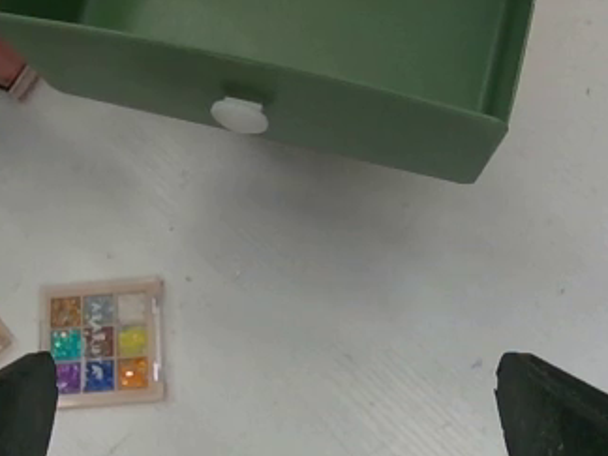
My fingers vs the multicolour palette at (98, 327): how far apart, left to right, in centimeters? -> Roughly 10.1 cm left for the multicolour palette at (98, 327).
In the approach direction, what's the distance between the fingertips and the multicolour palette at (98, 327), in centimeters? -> Approx. 17.0 cm.
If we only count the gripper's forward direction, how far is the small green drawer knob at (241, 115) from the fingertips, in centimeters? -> 13.1 cm more.
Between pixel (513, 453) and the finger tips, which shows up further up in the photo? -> The finger tips are further up in the photo.
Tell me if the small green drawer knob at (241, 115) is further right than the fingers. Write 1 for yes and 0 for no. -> 0
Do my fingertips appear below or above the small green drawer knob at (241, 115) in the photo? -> The fingertips appear below the small green drawer knob at (241, 115) in the photo.
